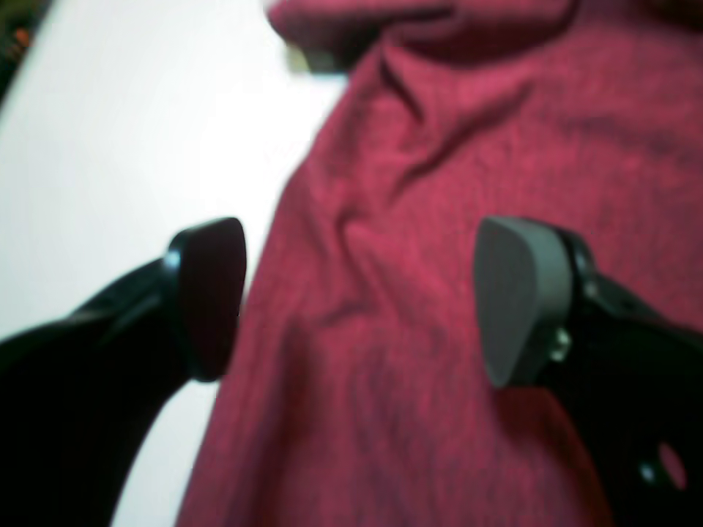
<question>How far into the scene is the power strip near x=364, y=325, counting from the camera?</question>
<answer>I'd need a view that shows the power strip, and this one doesn't.</answer>
<question>Where in the image do you see the cloth, and how far from the camera (in metres)?</question>
<answer>x=474, y=110, 0.162 m</answer>
